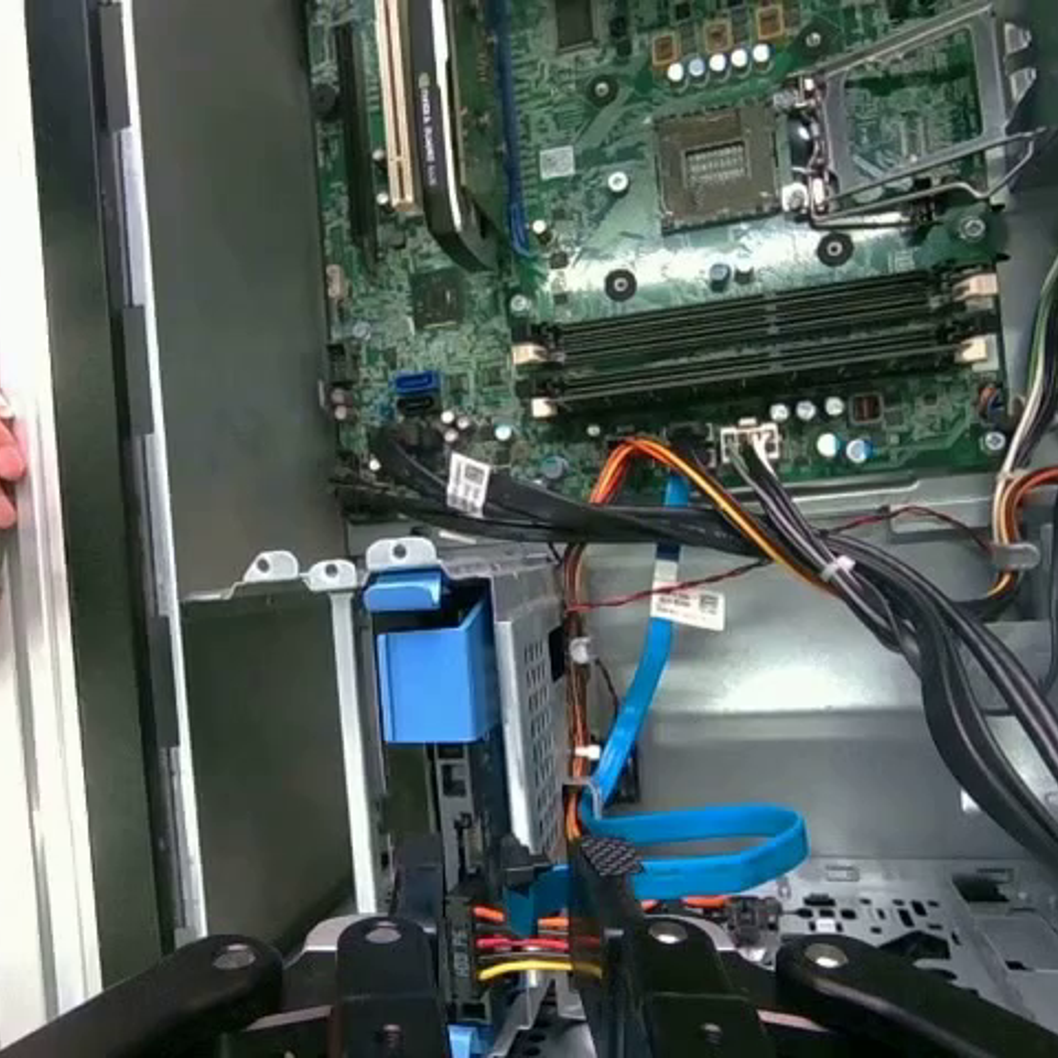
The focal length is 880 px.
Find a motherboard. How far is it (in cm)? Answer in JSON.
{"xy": [702, 225], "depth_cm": 31.9}
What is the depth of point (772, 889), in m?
0.322
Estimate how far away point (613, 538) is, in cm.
27.8
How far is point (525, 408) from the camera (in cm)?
33.8
